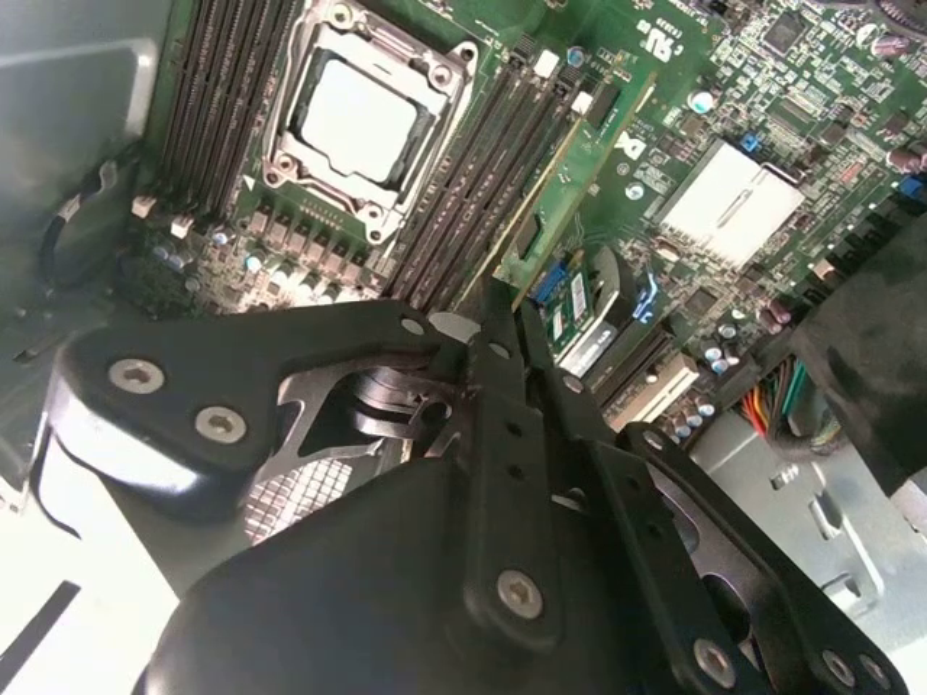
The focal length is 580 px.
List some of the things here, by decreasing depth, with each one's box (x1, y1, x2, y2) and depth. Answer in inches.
- black plastic part: [685, 288, 717, 319]; 11.0 in
- black plastic part: [713, 327, 794, 411]; 10.8 in
- colored wire bundle: [740, 358, 846, 462]; 10.6 in
- green motherboard: [125, 0, 927, 426]; 10.0 in
- black plastic part: [763, 12, 805, 55]; 8.5 in
- black plastic part: [794, 217, 927, 495]; 8.5 in
- black plastic part: [514, 214, 542, 258]; 7.1 in

